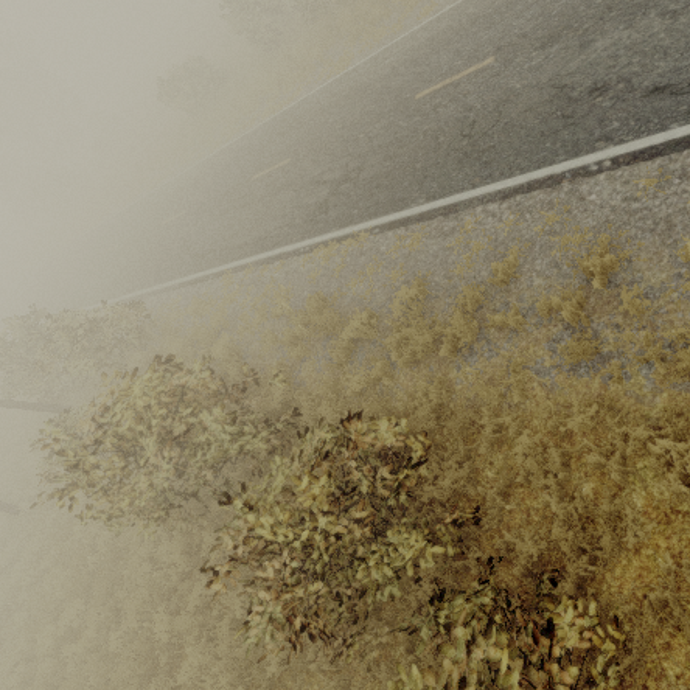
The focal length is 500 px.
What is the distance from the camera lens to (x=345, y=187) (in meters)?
12.2

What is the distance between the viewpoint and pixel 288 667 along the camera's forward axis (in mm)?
7905

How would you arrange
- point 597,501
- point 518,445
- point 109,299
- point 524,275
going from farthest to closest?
point 109,299
point 524,275
point 518,445
point 597,501

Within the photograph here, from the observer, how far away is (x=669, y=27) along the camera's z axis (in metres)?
6.98

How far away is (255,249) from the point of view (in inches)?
572

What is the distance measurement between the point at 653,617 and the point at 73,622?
11912 millimetres

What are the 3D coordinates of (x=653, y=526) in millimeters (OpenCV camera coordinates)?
(3056, 1769, 4839)

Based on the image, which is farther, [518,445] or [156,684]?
[156,684]

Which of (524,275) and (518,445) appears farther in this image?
(524,275)

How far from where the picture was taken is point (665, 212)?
20.2ft

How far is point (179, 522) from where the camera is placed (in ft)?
29.5

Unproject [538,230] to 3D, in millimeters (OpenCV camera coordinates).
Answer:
(3067, -1815, 7456)

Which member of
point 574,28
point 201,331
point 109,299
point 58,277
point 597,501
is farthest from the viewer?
point 58,277

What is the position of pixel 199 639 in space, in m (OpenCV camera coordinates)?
(-2.42, 4.98, 9.35)

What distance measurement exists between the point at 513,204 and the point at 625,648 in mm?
6298

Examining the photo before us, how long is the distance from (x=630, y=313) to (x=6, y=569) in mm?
18864

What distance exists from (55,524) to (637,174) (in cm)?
1755

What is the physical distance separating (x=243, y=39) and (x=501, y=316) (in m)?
30.9

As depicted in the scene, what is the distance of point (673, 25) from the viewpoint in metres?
6.93

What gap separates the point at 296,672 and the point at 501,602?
3.93 meters

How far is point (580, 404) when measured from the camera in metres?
6.18

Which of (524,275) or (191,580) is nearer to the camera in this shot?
(524,275)

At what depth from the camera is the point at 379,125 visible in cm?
1228
